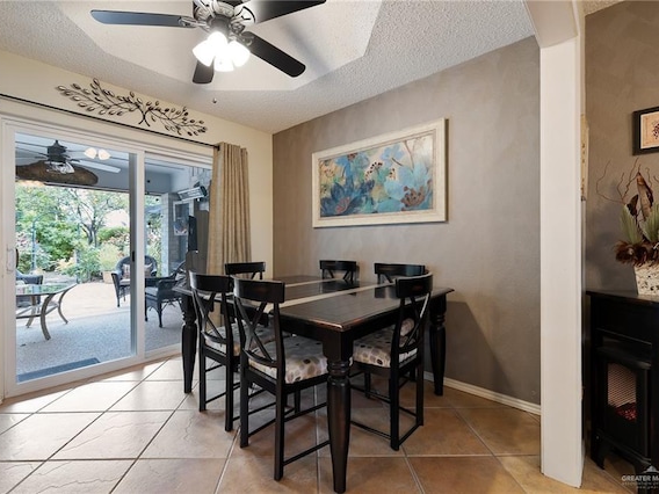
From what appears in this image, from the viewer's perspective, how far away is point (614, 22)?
190 centimetres

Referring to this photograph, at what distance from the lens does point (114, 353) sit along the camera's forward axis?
9.66ft

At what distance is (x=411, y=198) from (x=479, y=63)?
3.65ft

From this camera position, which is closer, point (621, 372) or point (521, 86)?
point (621, 372)

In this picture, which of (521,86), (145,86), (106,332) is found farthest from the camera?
(106,332)

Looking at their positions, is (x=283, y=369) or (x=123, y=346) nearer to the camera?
(x=283, y=369)

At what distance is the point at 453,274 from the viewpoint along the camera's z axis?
249 centimetres

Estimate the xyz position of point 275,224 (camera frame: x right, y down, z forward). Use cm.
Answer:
(-73, -30, 400)

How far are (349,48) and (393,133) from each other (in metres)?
0.80

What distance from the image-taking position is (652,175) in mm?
1793

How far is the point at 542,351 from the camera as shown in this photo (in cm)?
152

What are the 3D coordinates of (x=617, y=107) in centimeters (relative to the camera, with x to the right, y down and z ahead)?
(171, -83, 188)

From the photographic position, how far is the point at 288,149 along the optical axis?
3.81m

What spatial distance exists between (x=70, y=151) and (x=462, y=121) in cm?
339

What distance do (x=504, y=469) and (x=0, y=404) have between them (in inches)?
130

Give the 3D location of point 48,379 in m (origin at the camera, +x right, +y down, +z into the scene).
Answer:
(-2.27, 1.07, 2.34)

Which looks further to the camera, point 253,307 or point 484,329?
point 484,329

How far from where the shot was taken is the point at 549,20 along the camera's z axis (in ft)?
4.43

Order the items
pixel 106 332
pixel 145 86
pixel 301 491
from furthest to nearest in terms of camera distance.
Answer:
pixel 106 332 > pixel 145 86 > pixel 301 491

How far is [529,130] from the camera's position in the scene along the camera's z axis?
213 cm

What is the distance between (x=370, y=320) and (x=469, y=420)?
45.0 inches

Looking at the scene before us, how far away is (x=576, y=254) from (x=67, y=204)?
3844mm

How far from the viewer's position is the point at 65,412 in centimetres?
200
